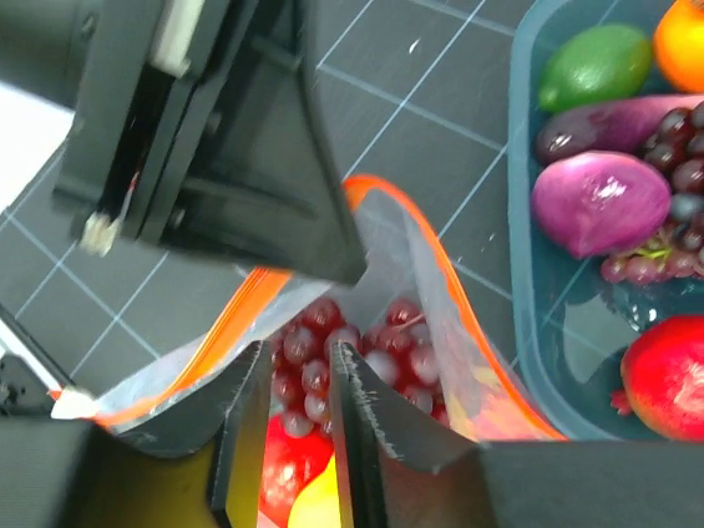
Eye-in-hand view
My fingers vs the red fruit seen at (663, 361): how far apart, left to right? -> 20.9 cm right.
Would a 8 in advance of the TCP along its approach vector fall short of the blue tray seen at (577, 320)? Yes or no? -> no
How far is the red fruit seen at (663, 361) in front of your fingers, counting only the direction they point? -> About 7.0 cm, forward only.
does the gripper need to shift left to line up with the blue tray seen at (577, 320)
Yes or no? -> no
